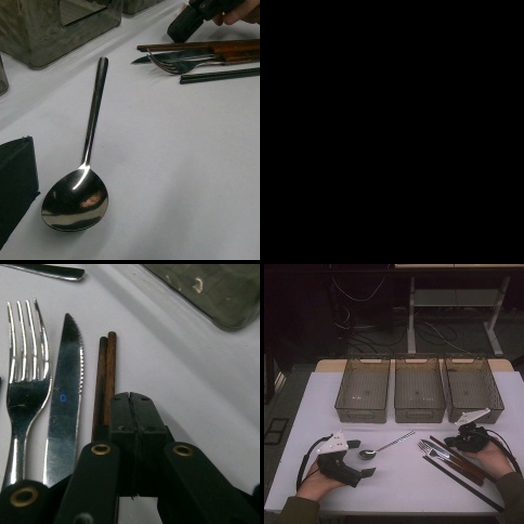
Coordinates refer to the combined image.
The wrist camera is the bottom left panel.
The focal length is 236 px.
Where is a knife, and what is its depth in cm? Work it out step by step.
Pixel: (65, 410)
Edge pixels: (51, 399), (80, 402)
Apparent span = sqrt((80 - 51)**2 + (402 - 399)**2) = 29 px
Actual span ~ 1.5 cm
Depth = focal length * actual span / apparent span = 236 * 1.5 / 29 = 12.2 cm
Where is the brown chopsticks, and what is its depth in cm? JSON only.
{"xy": [105, 380], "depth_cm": 12.2}
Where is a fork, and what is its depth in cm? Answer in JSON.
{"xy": [24, 391], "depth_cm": 12.2}
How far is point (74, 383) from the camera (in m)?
0.121
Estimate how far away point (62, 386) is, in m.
0.120
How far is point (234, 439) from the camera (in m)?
0.105
